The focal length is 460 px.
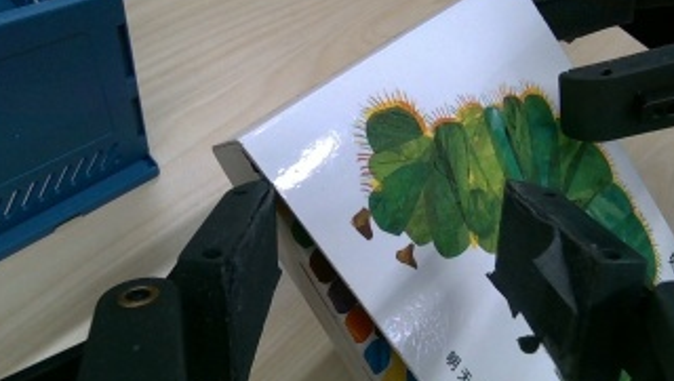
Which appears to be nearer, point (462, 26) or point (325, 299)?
point (325, 299)

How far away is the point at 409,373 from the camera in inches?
3.93

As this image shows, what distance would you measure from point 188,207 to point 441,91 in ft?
0.446

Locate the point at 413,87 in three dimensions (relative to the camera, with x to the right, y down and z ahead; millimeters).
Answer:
(19, -25, 112)

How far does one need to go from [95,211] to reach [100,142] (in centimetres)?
3.4

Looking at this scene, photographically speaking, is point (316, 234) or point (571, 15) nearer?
point (316, 234)

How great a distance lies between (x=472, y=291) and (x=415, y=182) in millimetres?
28

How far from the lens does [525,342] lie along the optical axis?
0.105 meters

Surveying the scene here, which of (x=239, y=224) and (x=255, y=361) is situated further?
(x=255, y=361)

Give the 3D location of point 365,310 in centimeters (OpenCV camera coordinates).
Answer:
(0.6, 2.4, 9.1)

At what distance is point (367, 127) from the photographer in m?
0.100

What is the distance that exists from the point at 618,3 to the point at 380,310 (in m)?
0.150

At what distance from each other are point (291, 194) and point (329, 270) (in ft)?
0.062

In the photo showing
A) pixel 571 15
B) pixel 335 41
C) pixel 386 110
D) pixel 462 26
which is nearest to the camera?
pixel 386 110

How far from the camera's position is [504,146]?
128 mm

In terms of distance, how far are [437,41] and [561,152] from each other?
2.35 inches

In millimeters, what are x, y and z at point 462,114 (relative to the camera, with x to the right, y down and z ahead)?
(33, -20, 119)

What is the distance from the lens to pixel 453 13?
0.140 m

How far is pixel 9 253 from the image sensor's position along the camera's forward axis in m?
0.180

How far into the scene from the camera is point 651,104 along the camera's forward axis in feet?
0.395

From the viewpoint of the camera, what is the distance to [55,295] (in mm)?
178

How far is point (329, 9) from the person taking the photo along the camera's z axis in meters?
0.306

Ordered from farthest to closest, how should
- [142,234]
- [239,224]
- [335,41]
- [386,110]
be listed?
[335,41]
[142,234]
[386,110]
[239,224]
